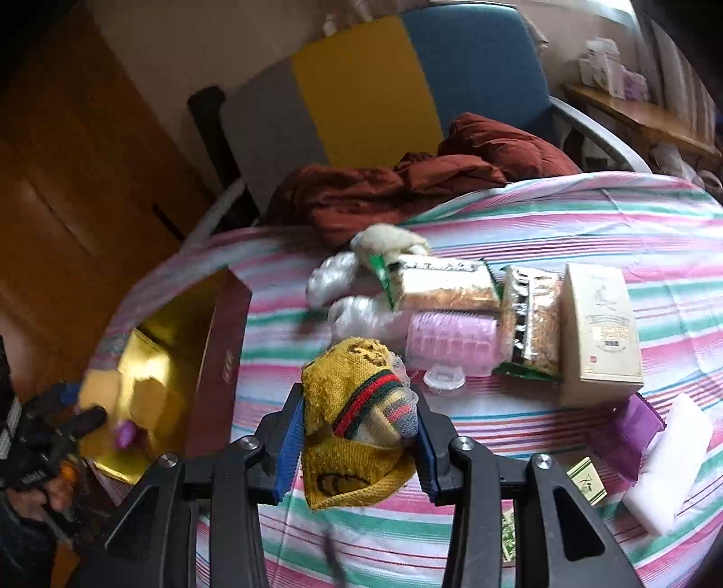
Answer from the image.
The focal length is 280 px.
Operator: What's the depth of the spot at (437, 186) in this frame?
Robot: 297 mm
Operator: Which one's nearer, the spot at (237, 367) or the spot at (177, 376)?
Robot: the spot at (237, 367)
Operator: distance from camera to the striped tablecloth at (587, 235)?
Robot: 213 mm
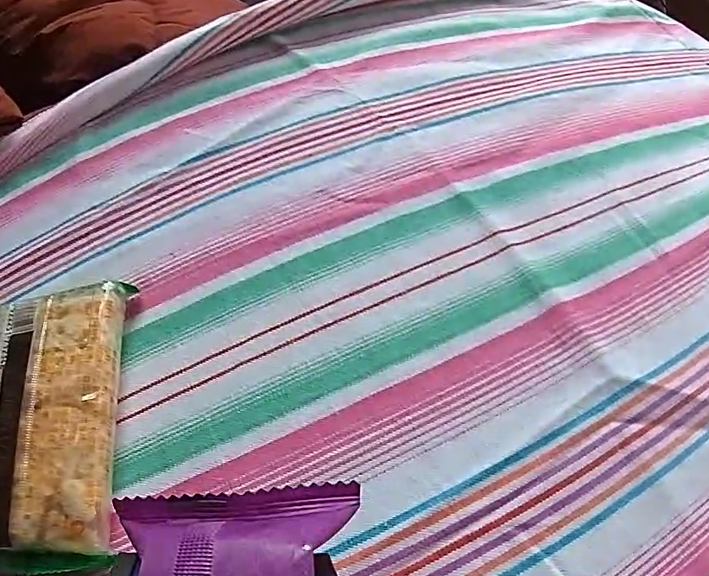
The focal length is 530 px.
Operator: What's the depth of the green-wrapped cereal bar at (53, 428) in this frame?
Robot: 139 mm
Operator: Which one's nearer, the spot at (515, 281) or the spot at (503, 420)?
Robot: the spot at (503, 420)
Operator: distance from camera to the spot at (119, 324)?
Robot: 172 mm
